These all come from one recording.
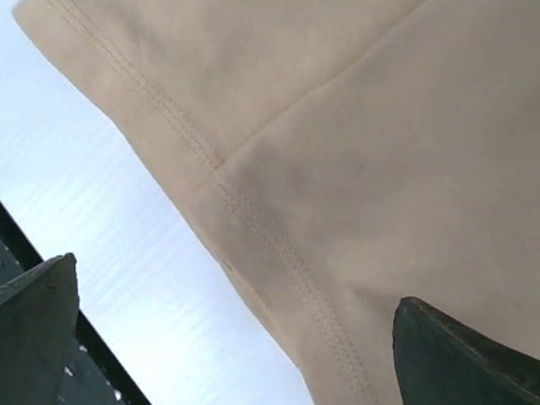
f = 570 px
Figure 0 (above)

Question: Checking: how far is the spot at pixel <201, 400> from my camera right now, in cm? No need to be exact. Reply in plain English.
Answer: 25 centimeters.

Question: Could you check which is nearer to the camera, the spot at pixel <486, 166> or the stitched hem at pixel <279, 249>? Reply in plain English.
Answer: The spot at pixel <486, 166> is closer to the camera.

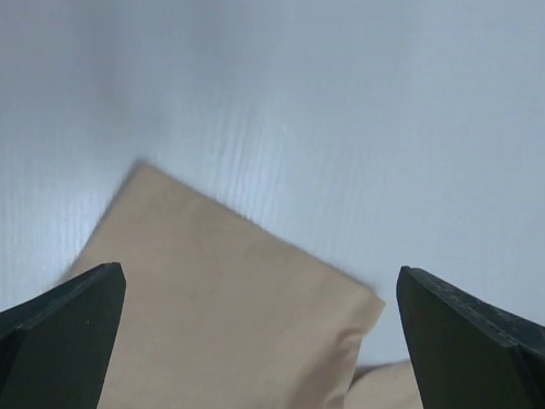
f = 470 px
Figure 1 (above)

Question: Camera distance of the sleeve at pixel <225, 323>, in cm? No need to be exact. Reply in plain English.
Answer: 26 centimeters.

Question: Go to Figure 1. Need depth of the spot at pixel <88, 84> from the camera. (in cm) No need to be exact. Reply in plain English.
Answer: Close to 19 centimeters.

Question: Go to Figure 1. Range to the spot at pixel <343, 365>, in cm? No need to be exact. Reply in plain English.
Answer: 32 centimeters.

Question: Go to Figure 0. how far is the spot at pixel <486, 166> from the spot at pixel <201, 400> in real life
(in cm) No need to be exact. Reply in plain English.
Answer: roughly 15 centimeters

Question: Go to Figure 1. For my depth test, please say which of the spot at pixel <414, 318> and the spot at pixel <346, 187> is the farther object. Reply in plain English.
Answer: The spot at pixel <346, 187> is further away.

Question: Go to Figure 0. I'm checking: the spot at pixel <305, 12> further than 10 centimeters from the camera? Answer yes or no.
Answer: Yes.

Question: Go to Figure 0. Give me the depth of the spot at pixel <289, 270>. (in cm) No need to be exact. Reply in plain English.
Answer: The depth is 22 centimeters.

